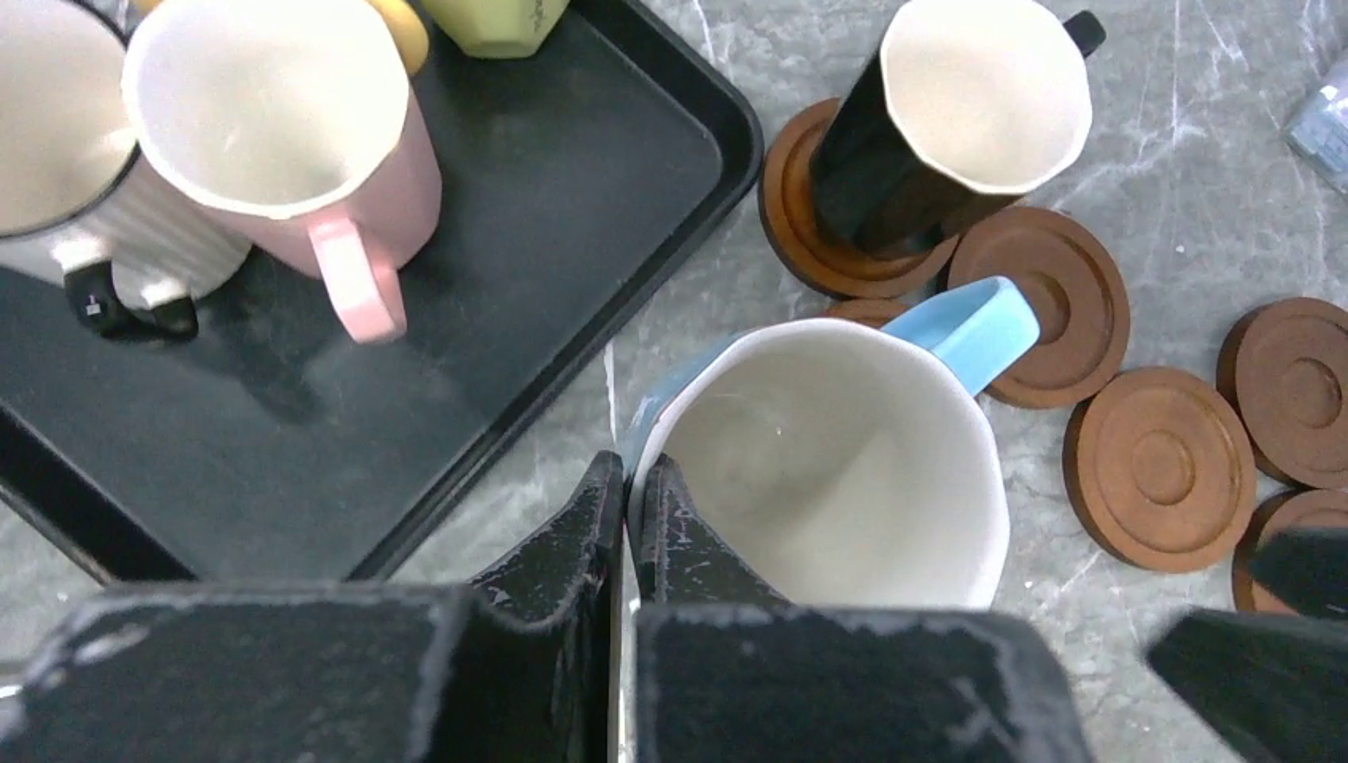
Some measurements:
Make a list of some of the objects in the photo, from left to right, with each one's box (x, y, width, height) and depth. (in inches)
black tray: [0, 0, 761, 580]; 13.4 in
white ribbed mug: [0, 0, 251, 340]; 8.3 in
pink mug: [122, 0, 320, 343]; 9.0 in
brown wooden coaster: [758, 99, 199, 200]; 13.6 in
black mug: [811, 0, 294, 259]; 10.0 in
brown wooden coaster: [822, 299, 87, 30]; 13.6 in
brown wooden coaster: [949, 207, 181, 202]; 14.6 in
brown wooden coaster: [1063, 367, 193, 205]; 14.4 in
brown wooden coaster: [1218, 297, 130, 191]; 15.2 in

